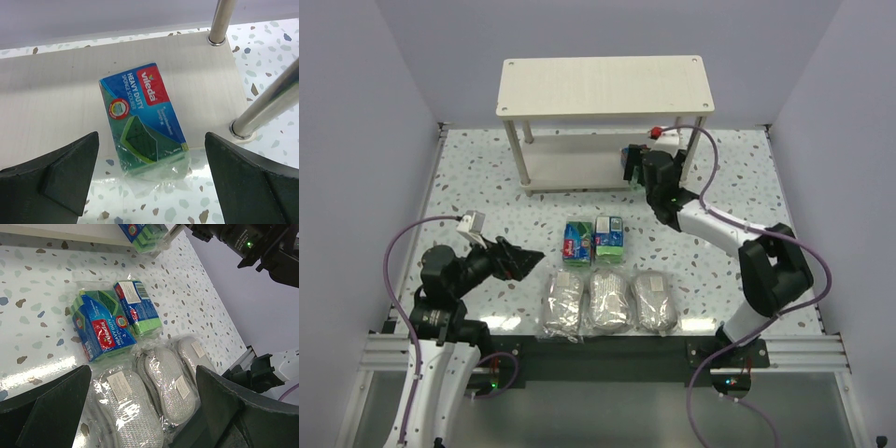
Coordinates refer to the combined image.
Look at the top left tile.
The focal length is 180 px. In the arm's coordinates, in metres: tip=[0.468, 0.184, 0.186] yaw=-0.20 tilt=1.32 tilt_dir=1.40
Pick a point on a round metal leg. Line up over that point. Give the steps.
Round metal leg: pixel (261, 107)
Where the gripper would land: (156, 149)
Error right in the picture ≈ 0.100 m
Error up in the picture ≈ 0.029 m
Picture right, in the arm's axes = (cos(yaw), sin(yaw)) = (cos(-0.20), sin(-0.20)) = (0.980, -0.199)
Picture up, in the arm's axes = (-sin(yaw), cos(yaw)) = (0.199, 0.980)
Move = error right × picture right + error up × picture up = 0.100 × (0.980, -0.199) + 0.029 × (0.199, 0.980) = (0.104, 0.009) m
Target = tip + move = (0.468, 0.184) + (0.104, 0.009) = (0.572, 0.193) m
Distance to move = √(0.104² + 0.009²) = 0.104 m
Lined up before the move (within 0.02 m)? 0.104 ≥ 0.02, so no
